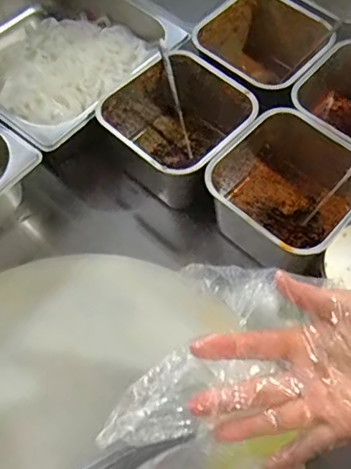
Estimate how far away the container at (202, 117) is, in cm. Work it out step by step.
Edge pixels: (131, 144), (215, 71)
Real span ~ 14.2 cm
Span in pixels = sqrt((215 - 131)**2 + (144 - 71)**2) = 111 px
Focal length ~ 520 px
Distance from the camera = focal length * real span / span in pixels = 520 * 14.2 / 111 = 66.5 cm
